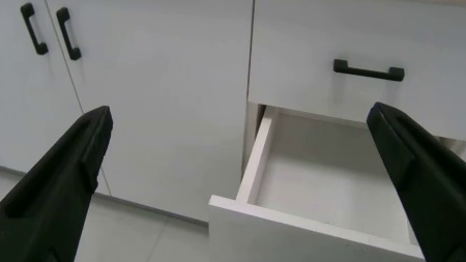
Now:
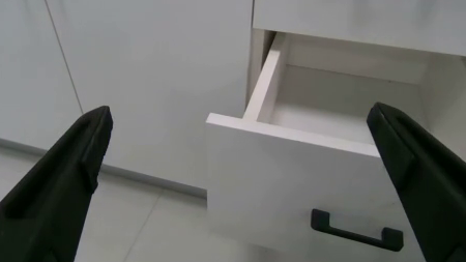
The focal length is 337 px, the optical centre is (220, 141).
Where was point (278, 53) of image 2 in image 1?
[269, 120]
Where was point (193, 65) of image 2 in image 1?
[196, 126]
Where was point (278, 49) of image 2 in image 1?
[269, 117]
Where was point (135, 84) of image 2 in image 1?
[145, 137]
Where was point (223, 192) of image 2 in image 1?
[222, 252]
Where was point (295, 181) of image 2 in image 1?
[280, 250]
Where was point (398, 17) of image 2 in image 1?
[368, 101]
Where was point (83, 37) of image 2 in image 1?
[100, 98]
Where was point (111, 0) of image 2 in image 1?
[126, 72]
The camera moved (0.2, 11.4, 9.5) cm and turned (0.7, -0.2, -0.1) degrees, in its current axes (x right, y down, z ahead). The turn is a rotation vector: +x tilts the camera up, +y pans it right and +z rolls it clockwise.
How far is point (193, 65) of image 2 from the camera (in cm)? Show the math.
In image 1: (196, 126)
Lens distortion: small
With the camera's turn undone = (196, 126) rotated by (-0.7, 0.2, 0.1) degrees = (197, 130)
Parallax in y = 130 - 65 = 65 px
Pixels from centre = 130 - 141 = -11 px
Depth = (focal length * move down - pixels from centre * move ahead) / parallax = (337 * 11.4 - (-11) * 9.5) / 65 = (3841.8 - (-104.5)) / 65 = 3946.3 / 65 = 60.7 cm
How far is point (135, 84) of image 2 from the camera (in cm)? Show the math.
In image 1: (145, 137)
Lens distortion: small
With the camera's turn undone = (145, 137) rotated by (-0.7, 0.2, 0.1) degrees = (146, 141)
Parallax in y = 141 - 84 = 57 px
Pixels from centre = 141 - 141 = 0 px
Depth = (focal length * move down - pixels from centre * move ahead) / parallax = (337 * 11.4 - 0 * 9.5) / 57 = (3841.8 - 0) / 57 = 3841.8 / 57 = 67.4 cm
